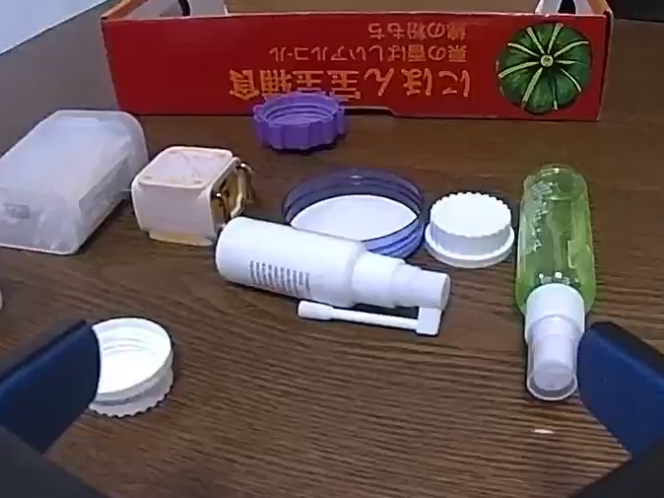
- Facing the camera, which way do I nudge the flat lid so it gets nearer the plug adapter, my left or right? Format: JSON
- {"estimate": "right"}
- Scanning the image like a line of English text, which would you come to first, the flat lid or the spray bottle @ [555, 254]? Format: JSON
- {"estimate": "the flat lid"}
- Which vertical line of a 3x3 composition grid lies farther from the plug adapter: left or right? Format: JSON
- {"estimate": "right"}
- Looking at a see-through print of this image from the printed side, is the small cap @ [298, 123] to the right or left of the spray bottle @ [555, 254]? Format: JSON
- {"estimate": "left"}
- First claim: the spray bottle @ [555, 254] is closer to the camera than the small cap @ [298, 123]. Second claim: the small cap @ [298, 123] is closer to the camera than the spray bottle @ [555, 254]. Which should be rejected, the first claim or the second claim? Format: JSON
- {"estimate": "the second claim"}
